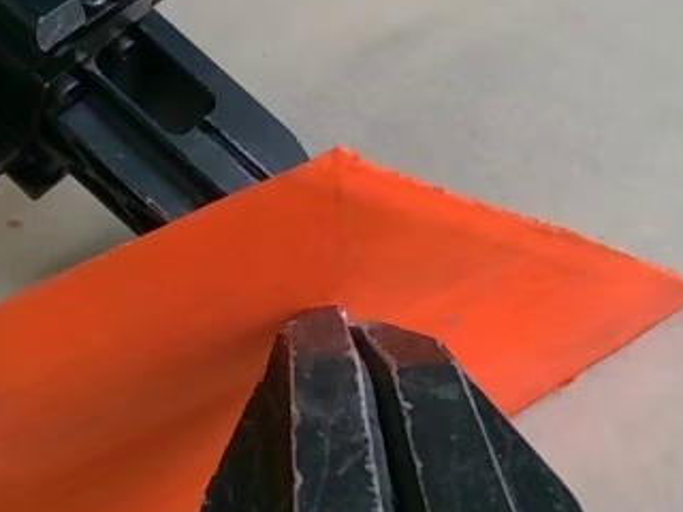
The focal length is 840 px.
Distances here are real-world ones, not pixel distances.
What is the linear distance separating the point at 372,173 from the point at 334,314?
0.021 metres

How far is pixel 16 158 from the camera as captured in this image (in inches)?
5.56

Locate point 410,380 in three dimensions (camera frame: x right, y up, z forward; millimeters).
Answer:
(6, -12, 78)

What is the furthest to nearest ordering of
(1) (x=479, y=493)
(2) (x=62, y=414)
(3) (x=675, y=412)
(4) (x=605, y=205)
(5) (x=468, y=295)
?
1. (4) (x=605, y=205)
2. (3) (x=675, y=412)
3. (5) (x=468, y=295)
4. (2) (x=62, y=414)
5. (1) (x=479, y=493)

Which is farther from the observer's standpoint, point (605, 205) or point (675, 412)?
point (605, 205)

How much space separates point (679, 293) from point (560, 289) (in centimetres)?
3.4

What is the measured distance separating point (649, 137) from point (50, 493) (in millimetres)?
148

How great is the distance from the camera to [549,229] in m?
0.126

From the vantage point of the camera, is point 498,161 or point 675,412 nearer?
point 675,412

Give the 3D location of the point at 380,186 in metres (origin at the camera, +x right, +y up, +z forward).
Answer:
(0.005, 0.009, 0.108)

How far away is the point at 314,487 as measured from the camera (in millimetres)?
65

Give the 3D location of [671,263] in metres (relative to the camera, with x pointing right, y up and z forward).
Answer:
(0.065, -0.001, 0.167)

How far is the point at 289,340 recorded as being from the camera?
0.088 meters

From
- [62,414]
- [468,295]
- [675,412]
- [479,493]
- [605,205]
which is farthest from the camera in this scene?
[605,205]

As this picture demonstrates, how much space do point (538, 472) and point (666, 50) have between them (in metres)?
0.165

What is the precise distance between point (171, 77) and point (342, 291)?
0.214 feet

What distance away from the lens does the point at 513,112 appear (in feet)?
0.655

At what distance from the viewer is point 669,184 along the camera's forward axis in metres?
0.180

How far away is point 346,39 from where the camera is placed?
0.738ft

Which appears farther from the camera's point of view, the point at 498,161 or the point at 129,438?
the point at 498,161

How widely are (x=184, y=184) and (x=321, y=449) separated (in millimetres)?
86

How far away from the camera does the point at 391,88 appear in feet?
0.689

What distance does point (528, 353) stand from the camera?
14.0cm
